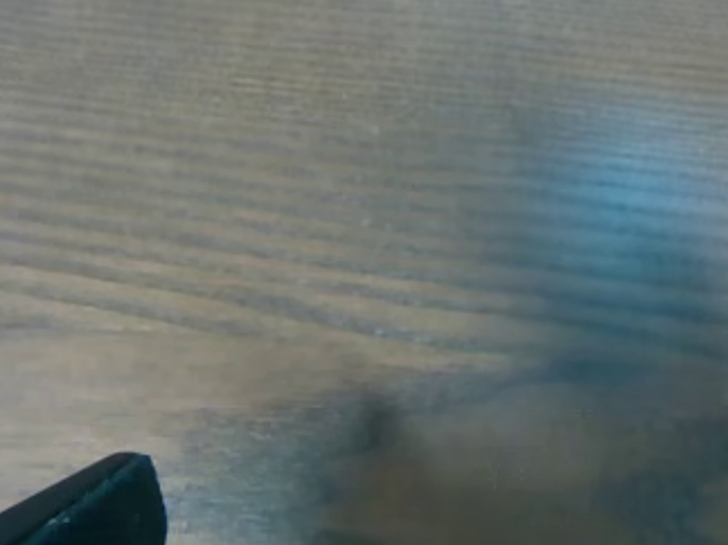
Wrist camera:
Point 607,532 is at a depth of 16 centimetres.
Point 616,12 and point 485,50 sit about 5 centimetres from each other.
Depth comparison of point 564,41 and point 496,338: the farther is point 564,41.
